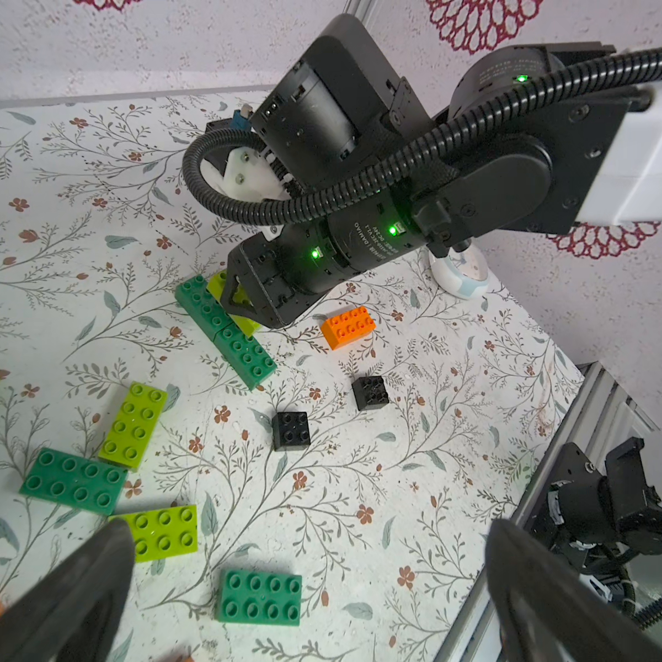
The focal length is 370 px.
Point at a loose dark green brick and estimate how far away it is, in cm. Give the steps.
Position in the image: (260, 595)
Opposite edges: (216, 595), (301, 600)
Apparent span = √((301 − 216)² + (600 − 595)²) = 85 px
True span ≈ 6.8 cm
Distance from the camera = focal length × true span / apparent span = 370 × 6.8 / 85 = 29.6 cm
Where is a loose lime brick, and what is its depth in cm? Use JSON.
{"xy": [162, 534], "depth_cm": 28.5}
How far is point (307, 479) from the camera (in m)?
0.368
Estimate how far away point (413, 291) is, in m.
0.565
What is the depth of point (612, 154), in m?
0.168
